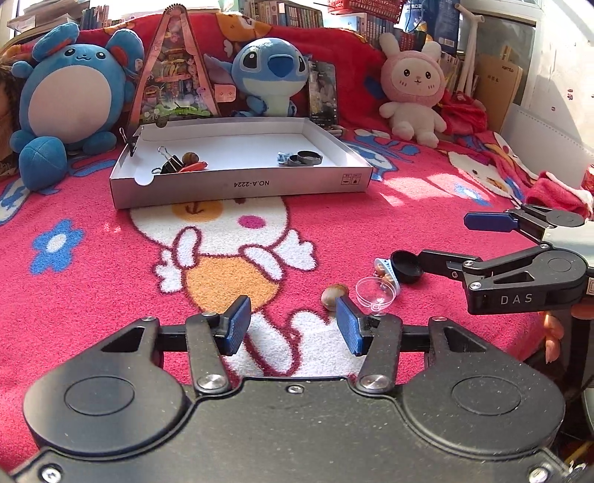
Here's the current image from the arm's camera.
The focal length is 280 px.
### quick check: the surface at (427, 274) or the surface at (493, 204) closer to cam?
the surface at (427, 274)

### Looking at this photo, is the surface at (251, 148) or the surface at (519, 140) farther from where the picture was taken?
the surface at (519, 140)

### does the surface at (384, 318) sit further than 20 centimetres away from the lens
no

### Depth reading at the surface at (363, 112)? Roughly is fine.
63 centimetres

